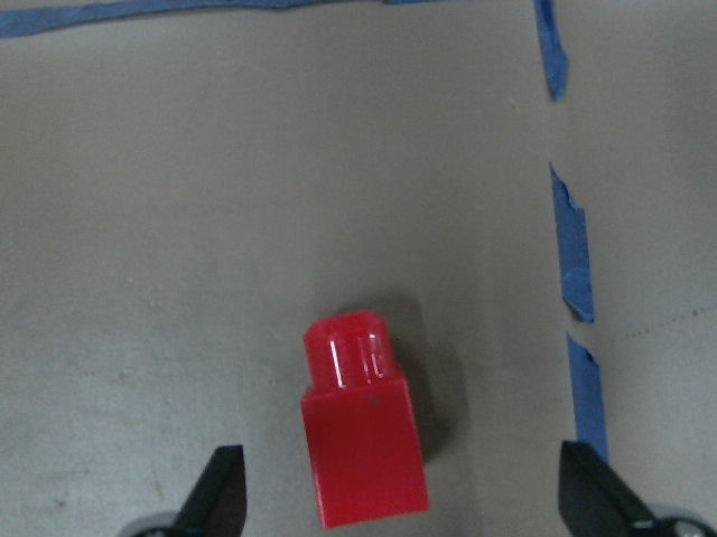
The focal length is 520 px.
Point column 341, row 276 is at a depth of 0.179 m.
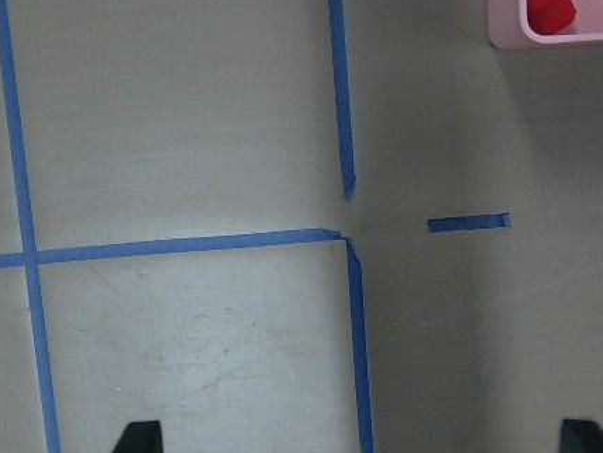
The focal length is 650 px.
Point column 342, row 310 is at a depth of 0.489 m.
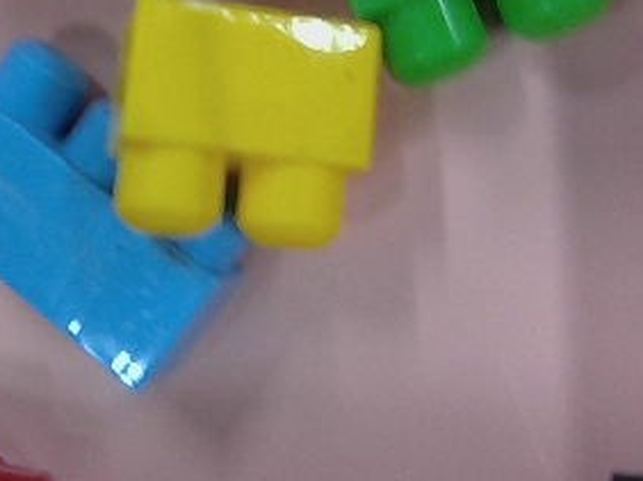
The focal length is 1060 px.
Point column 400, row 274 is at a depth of 0.303 m.
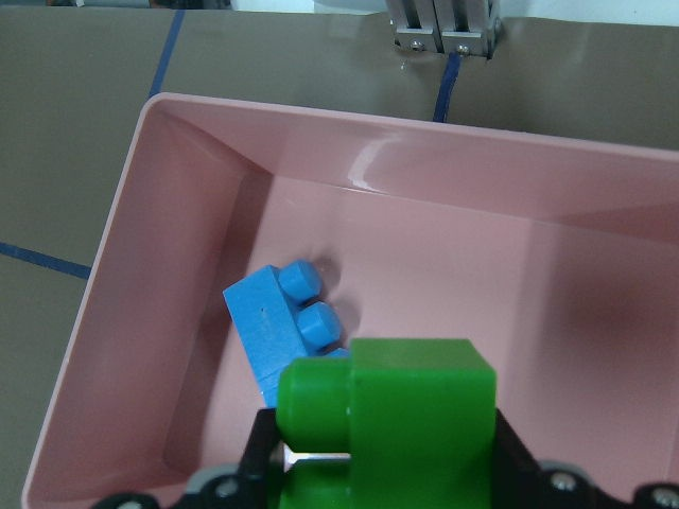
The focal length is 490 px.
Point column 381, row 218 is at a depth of 0.332 m.
